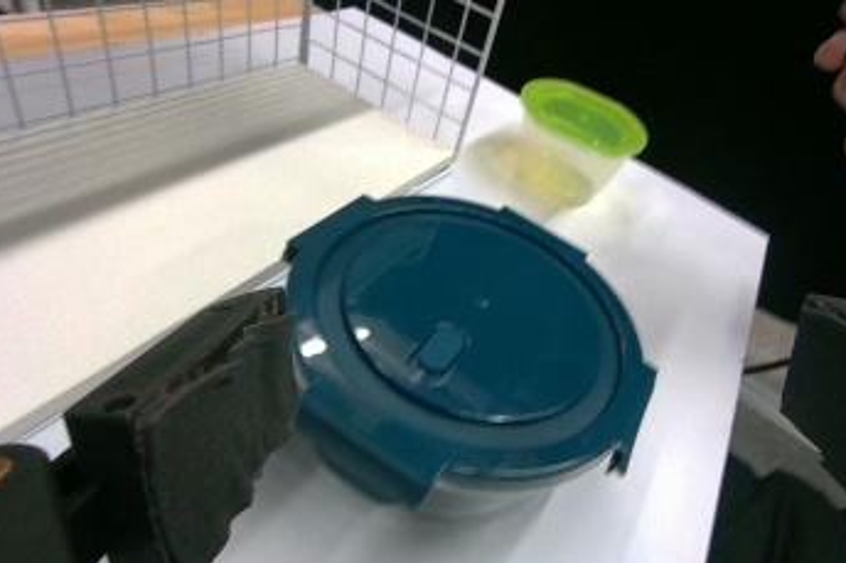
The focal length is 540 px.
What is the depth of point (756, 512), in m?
0.33
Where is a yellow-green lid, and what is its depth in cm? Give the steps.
Location: (579, 114)
Edge pixels: (522, 90), (646, 144)
Size in pixels = sqrt((646 - 522)^2 + (144 - 90)^2) = 135 px
Real size ≈ 10.4 cm
Depth = focal length * real size / size in pixels = 540 * 10.4 / 135 = 41.6 cm
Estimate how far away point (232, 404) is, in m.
0.07
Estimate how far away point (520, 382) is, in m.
0.19
